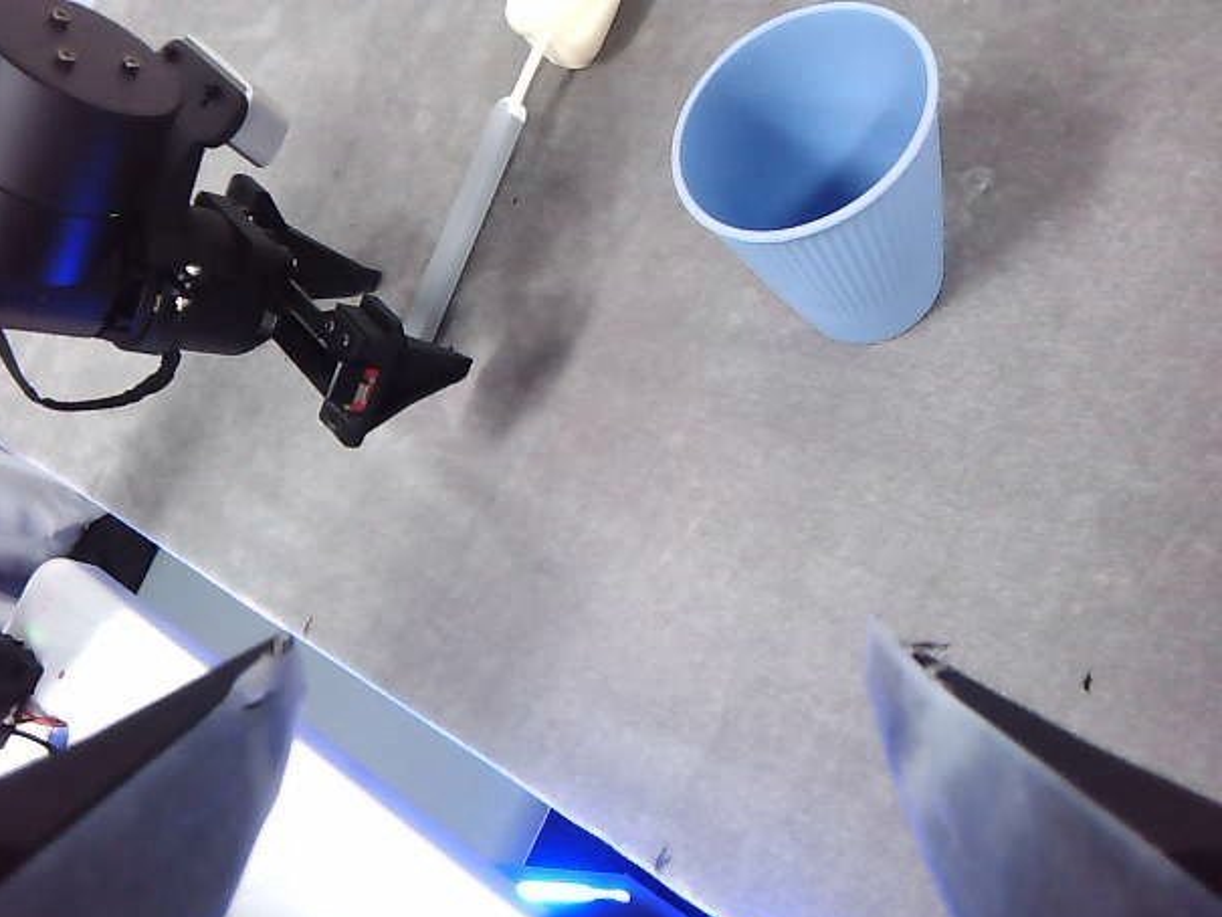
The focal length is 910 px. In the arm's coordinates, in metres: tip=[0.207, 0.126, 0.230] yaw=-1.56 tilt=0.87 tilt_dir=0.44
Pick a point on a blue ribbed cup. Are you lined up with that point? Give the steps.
Blue ribbed cup: pixel (806, 136)
Where the gripper would land, going straight down: (867, 784)
Gap right in the image ≈ 0.015 m (measured parallel to the ground, though from here the point appears left of the landing spot)
Gap up in the image ≈ 0.218 m
Image right, in the arm's axes = (cos(yaw), sin(yaw)) = (cos(-1.56), sin(-1.56)) = (0.011, -1.000)
Image up, in the arm's axes = (-sin(yaw), cos(yaw)) = (1.000, 0.011)
Move = gap right × image right + gap up × image up = 0.015 × (0.011, -1.000) + 0.218 × (1.000, 0.011) = (0.218, -0.013) m
New position = tip + move = (0.207, 0.126) + (0.218, -0.013) = (0.425, 0.113) m
Distance to move = √(0.218² + (-0.013)²) = 0.218 m
Lined up (within 0.02 m)? 0.218 ≥ 0.02, so no
